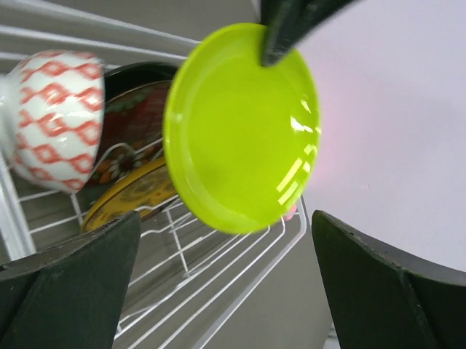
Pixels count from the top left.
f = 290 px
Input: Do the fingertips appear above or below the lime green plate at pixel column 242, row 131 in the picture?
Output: Below
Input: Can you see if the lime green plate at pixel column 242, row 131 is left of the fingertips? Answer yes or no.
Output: No
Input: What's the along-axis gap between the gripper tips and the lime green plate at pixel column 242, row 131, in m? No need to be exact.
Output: About 0.09m
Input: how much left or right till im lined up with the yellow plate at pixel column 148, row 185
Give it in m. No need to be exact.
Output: Left by 0.09m
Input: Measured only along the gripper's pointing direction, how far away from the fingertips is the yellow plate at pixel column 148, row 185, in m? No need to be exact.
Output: About 0.11m
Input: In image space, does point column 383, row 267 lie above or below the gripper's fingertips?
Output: Below
